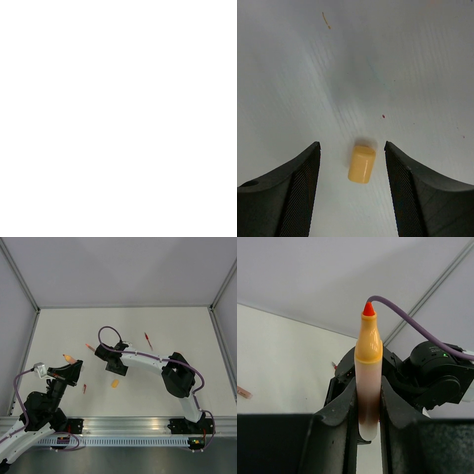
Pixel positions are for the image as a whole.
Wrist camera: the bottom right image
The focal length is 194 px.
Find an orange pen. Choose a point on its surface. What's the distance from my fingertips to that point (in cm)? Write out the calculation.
Where the fingertips would meet: pixel (368, 380), depth ≈ 14.9 cm
Orange pen: pixel (368, 368), depth ≈ 9.9 cm
Ahead = object depth - fingertip depth = 9.9 - 14.9 = -5.0 cm
Right of the fingertips ≈ 0.0 cm
Down from the fingertips ≈ -1.3 cm
Total distance = √(ahead² + right² + down²) = √((-5.0)² + 0.0² + (-1.3)²) = 5.2 cm
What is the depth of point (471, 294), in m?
0.850
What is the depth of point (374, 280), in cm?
79.2
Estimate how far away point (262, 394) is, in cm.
42.2
